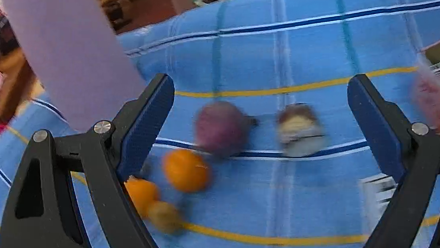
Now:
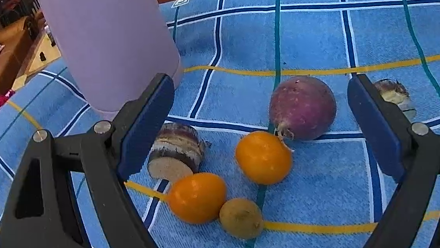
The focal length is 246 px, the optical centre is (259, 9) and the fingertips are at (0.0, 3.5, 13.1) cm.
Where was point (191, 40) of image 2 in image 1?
[150, 66]
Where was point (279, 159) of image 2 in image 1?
[196, 172]
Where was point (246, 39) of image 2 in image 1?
[194, 64]
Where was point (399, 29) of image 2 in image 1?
[335, 45]
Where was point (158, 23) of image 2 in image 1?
[119, 52]
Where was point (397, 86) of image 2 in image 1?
[305, 110]
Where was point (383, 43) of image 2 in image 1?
[318, 61]
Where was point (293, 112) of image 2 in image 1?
[204, 134]
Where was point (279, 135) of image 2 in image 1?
[199, 152]
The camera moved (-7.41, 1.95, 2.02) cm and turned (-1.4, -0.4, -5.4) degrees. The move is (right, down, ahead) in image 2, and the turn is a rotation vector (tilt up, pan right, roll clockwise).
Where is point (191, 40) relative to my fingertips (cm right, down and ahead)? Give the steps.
In image 1: (150, 66)
Lens distortion: too large to triangulate
Depth ≈ 32.1 cm
Right of the camera ≈ -9.1 cm
Down from the camera ≈ 4.2 cm
Offset = (right, down, depth) − fingertips = (-9.1, 4.2, 32.1) − (0.0, 3.5, 13.1) = (-9.1, 0.7, 19.0) cm
If I closed now, would that point be between the fingertips? no
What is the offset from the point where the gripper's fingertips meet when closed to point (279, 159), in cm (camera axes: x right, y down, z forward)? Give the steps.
In image 1: (196, 172)
Lens distortion: too large to triangulate
Depth ≈ 13.7 cm
Right of the camera ≈ 1.3 cm
Down from the camera ≈ 9.6 cm
Offset = (right, down, depth) − fingertips = (1.3, 9.6, 13.7) − (0.0, 3.5, 13.1) = (1.3, 6.1, 0.6) cm
If I closed now, would that point be between the fingertips? no
